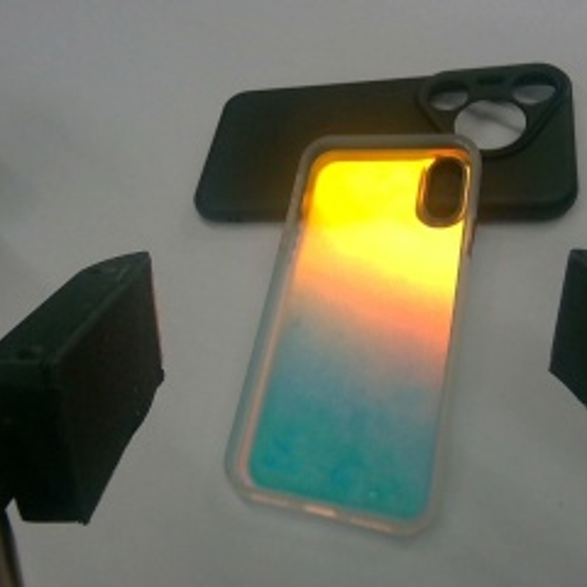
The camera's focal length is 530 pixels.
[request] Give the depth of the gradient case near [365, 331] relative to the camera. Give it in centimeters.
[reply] I'd say 20.4 cm.
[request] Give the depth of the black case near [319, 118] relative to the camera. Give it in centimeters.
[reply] I'd say 25.1 cm.
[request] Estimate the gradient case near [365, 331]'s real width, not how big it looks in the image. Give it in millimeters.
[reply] 76 mm or so.
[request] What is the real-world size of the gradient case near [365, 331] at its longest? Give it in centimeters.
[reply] About 15.2 cm.
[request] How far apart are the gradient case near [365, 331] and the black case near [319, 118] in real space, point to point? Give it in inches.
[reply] That's roughly 4.3 in.
